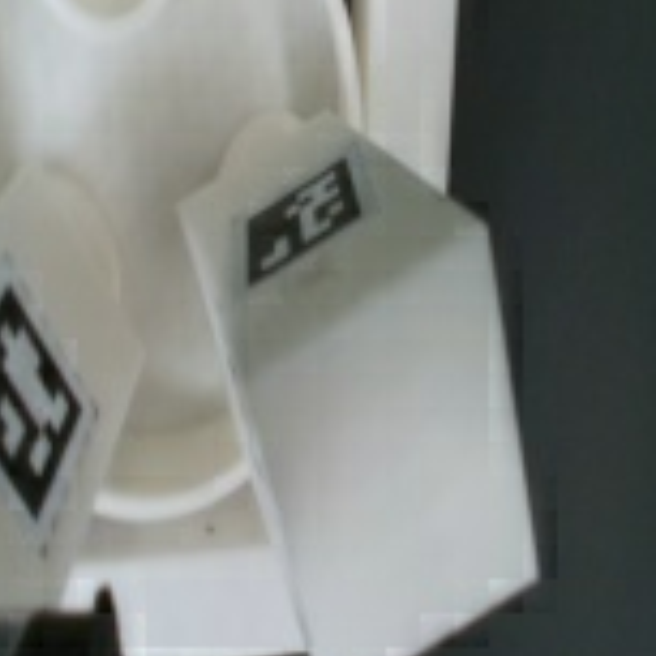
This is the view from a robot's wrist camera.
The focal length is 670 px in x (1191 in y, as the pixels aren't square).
[request] Give me the depth of the round seat located at <66, 126>. Use inches. Answer in a sentence.
[reply] The distance from the camera to the round seat located at <66, 126> is 7 inches.
[request] Which is farther away in this picture, the spot at pixel <619, 396> or the spot at pixel <503, 520>? Answer in a sentence.
[reply] Of the spot at pixel <619, 396> and the spot at pixel <503, 520>, the more remote from the camera is the spot at pixel <619, 396>.
[request] Order the spot at pixel <482, 585> and the spot at pixel <259, 649> by distance to the camera: which is closest? Answer in a sentence.
[reply] Depth-wise, of the spot at pixel <482, 585> and the spot at pixel <259, 649>, the nearer is the spot at pixel <482, 585>.
[request] What is the depth value of the spot at pixel <486, 182> in inches? Answer in a sentence.
[reply] From where the picture was taken, the spot at pixel <486, 182> is about 8 inches away.
